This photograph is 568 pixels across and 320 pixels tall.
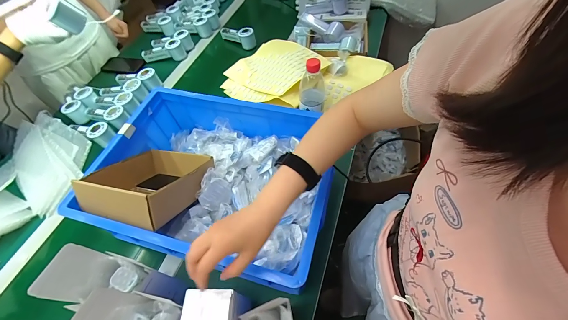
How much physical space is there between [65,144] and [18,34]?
26.5 centimetres

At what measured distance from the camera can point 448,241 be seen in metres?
0.222

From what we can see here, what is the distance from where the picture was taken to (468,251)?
0.672 feet

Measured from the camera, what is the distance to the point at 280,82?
0.684 m

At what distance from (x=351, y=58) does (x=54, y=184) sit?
34.09 inches

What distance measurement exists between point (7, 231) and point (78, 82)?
0.533m

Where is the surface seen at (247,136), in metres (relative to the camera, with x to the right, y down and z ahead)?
(-0.094, -0.060, 0.667)

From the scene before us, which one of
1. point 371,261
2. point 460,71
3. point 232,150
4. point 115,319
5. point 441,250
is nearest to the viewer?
point 460,71

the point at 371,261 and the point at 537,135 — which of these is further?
the point at 371,261

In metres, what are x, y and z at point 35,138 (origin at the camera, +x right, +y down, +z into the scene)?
(-0.664, -0.058, 0.686)

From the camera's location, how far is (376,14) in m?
0.955

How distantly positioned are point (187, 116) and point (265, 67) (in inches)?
10.65

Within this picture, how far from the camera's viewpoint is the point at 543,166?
14.9 cm

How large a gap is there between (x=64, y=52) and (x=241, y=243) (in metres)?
0.981

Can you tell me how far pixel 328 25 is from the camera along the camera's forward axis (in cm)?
84.8

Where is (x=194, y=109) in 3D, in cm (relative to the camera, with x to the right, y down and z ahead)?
(-22.8, -12.7, 65.1)

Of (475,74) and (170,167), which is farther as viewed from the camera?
(170,167)

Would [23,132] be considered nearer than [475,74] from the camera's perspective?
No

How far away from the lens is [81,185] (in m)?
0.466

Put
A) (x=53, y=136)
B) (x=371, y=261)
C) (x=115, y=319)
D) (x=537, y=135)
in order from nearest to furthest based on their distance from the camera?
(x=537, y=135), (x=115, y=319), (x=371, y=261), (x=53, y=136)

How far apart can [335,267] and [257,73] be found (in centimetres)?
94.0

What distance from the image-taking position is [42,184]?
64.5 cm

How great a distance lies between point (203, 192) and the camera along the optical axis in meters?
0.535
